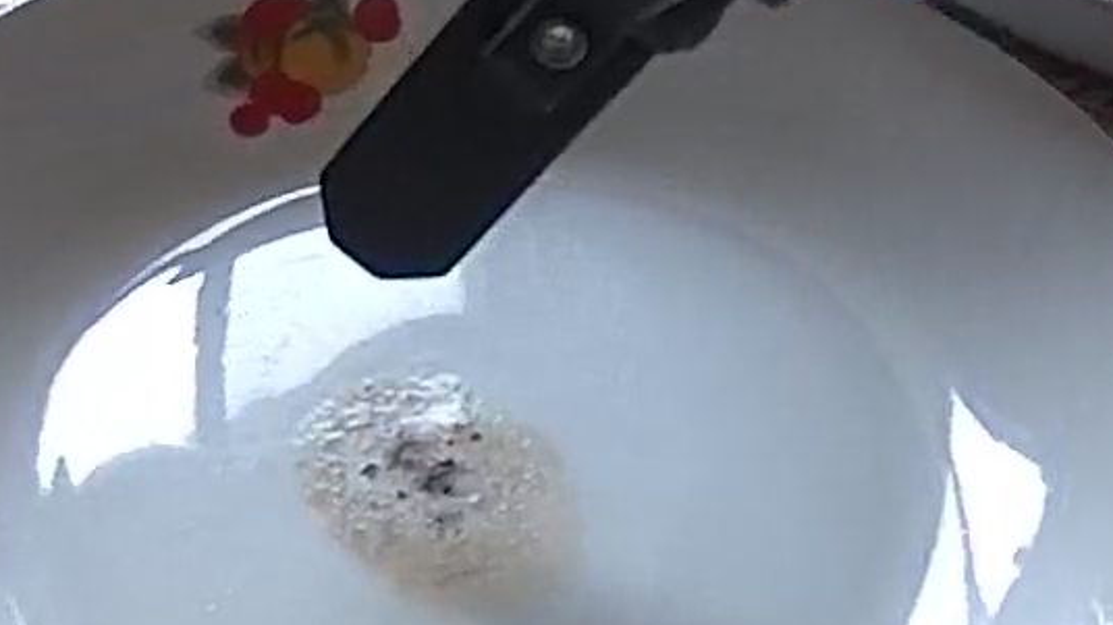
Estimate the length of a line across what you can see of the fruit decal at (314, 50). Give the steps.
Actual size ≈ 2.8 cm
Opposite edges: (215, 78), (401, 27)
Size in the image = √((401 - 215)² + (78 - 27)²) = 193 px
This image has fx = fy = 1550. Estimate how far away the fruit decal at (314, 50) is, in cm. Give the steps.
Depth = focal length × actual size / size in the image = 1550 × 2.8 / 193 = 22.5 cm
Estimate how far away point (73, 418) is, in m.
0.190
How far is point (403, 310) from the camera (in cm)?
20.1
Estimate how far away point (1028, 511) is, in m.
0.166
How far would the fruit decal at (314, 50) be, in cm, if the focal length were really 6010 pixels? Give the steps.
Depth = focal length × actual size / size in the image = 6010 × 2.8 / 193 = 87.2 cm
